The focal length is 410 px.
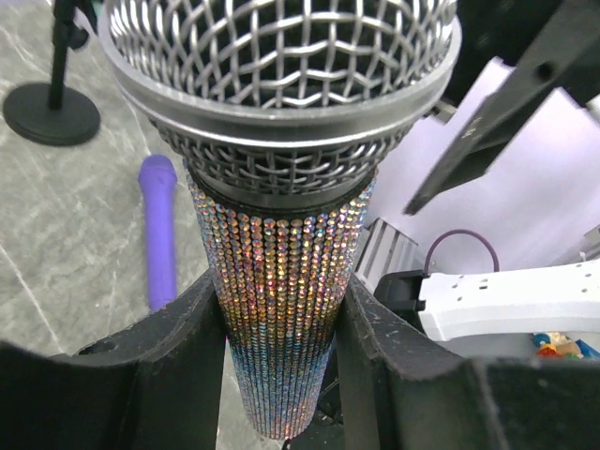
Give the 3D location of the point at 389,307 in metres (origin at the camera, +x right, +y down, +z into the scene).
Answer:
(0.099, 0.092, 0.445)

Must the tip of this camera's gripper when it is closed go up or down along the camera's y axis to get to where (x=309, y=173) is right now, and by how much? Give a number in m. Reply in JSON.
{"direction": "up", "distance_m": 0.027}

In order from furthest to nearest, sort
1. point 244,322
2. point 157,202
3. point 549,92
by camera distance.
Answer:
point 157,202
point 549,92
point 244,322

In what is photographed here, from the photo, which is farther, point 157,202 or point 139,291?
point 157,202

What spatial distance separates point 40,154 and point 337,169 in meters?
0.564

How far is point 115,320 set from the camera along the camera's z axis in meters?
0.433

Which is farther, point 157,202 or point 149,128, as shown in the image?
point 149,128

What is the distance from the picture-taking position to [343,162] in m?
0.067

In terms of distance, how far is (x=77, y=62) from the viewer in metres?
0.649

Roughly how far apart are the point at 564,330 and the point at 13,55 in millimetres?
787

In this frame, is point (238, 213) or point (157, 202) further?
point (157, 202)

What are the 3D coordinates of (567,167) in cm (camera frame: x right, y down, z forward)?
(39.9, -8.6, 59.4)

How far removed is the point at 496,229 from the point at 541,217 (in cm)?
7.1

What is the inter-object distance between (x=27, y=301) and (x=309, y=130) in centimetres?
45.1

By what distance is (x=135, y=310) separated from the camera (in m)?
0.448

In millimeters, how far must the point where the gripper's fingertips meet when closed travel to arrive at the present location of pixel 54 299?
371

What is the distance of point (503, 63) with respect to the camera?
0.671 ft

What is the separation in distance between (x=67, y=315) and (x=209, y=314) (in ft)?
1.259

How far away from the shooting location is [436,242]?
72.7cm

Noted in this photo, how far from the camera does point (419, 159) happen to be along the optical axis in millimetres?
668

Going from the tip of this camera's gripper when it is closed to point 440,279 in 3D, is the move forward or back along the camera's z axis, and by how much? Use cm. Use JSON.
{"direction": "forward", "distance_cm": 29.9}

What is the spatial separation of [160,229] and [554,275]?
1.411 feet

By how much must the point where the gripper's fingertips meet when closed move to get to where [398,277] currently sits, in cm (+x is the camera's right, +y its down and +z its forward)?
(12.0, 4.3, 32.2)

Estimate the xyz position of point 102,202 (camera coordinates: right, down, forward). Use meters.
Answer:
(-0.250, -0.028, 0.514)

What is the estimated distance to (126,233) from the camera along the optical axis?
0.502 metres

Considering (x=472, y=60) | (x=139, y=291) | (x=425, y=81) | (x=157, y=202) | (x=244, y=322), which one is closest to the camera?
(x=425, y=81)

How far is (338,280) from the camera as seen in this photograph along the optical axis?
0.102 m
